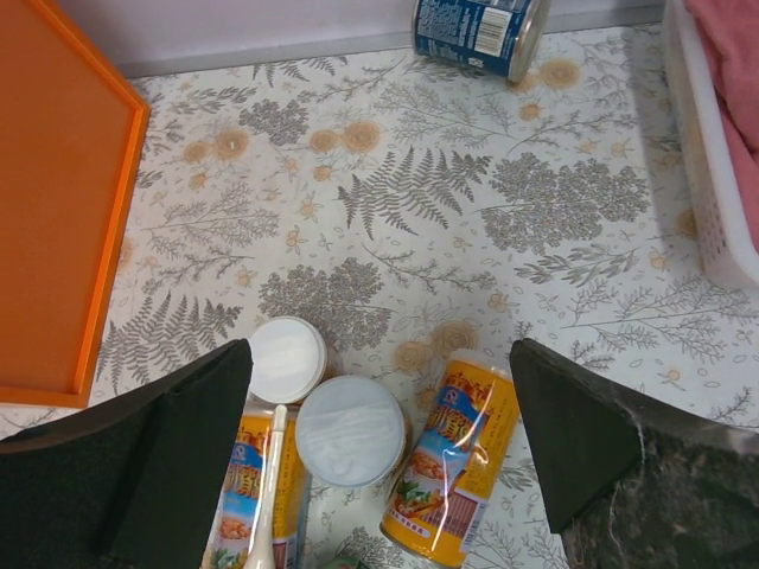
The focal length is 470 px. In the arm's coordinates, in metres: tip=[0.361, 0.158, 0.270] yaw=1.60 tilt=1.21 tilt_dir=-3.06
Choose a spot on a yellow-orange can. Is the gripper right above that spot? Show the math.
Yellow-orange can: pixel (444, 488)
Where the gripper would land: (428, 406)
Offset right in the picture ~ 0.010 m
Offset up in the picture ~ -0.057 m
Picture right, in the arm's axes = (cos(yaw), sin(yaw)) = (cos(1.60), sin(1.60)) = (-0.029, 1.000)
Picture up, in the arm's axes = (-sin(yaw), cos(yaw)) = (-1.000, -0.029)
Move = offset right * picture right + offset up * picture up = 0.010 * (-0.029, 1.000) + (-0.057) * (-1.000, -0.029) = (0.057, 0.012) m
Goal = tip + move = (0.361, 0.158) + (0.057, 0.012) = (0.418, 0.170) m
Length of the move = sqrt(0.057**2 + 0.012**2) = 0.058 m
Lined up (within 0.02 m)? 0.058 >= 0.02, so no
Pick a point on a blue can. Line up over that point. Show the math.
Blue can: pixel (491, 36)
Where the gripper would land: (428, 406)
Offset right in the picture ~ 0.073 m
Offset up in the picture ~ 0.329 m
Picture right, in the arm's axes = (cos(yaw), sin(yaw)) = (cos(1.60), sin(1.60)) = (-0.029, 1.000)
Picture up, in the arm's axes = (-sin(yaw), cos(yaw)) = (-1.000, -0.029)
Move = offset right * picture right + offset up * picture up = 0.073 * (-0.029, 1.000) + 0.329 * (-1.000, -0.029) = (-0.331, 0.063) m
Goal = tip + move = (0.361, 0.158) + (-0.331, 0.063) = (0.030, 0.221) m
Length of the move = sqrt((-0.331)**2 + 0.063**2) = 0.337 m
Lined up already (within 0.02 m)? 0.337 >= 0.02, so no
